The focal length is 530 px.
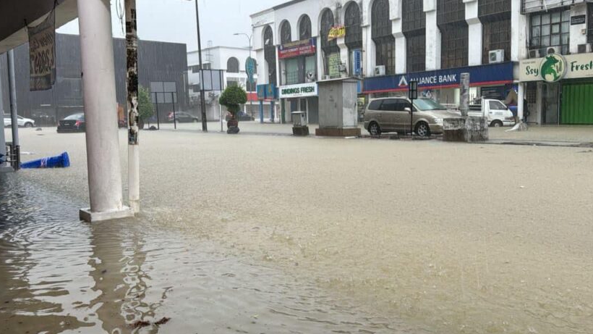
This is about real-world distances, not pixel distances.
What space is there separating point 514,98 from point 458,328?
28.8m

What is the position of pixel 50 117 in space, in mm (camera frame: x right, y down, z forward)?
(-25086, -5028, 55073)

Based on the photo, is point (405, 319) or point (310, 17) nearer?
point (405, 319)

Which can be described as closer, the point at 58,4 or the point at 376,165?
the point at 58,4

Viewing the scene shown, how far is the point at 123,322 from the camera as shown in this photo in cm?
324

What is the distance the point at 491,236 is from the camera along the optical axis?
5.11 metres

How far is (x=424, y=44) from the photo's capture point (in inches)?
1362

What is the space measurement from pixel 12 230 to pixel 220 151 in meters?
10.8

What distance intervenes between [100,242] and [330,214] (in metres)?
2.55

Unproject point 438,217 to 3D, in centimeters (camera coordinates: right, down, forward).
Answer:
(162, 58, 599)

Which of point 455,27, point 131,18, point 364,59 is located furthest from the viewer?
point 364,59

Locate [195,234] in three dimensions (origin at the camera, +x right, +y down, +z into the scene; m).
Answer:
(-1.04, 0.69, 5.53)

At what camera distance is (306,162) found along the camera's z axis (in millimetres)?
12133

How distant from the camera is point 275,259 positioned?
4.56 metres

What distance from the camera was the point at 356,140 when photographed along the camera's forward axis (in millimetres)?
19740

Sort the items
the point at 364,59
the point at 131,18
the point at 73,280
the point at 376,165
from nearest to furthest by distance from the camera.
the point at 73,280 → the point at 131,18 → the point at 376,165 → the point at 364,59

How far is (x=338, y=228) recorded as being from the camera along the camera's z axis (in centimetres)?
558

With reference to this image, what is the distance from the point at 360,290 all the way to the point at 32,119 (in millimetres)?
58924

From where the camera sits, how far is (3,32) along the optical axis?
9.89 m

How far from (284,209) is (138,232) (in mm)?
1805

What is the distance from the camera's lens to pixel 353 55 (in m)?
39.1

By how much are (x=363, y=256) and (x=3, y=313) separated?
2.68 m

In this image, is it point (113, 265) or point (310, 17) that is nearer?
point (113, 265)
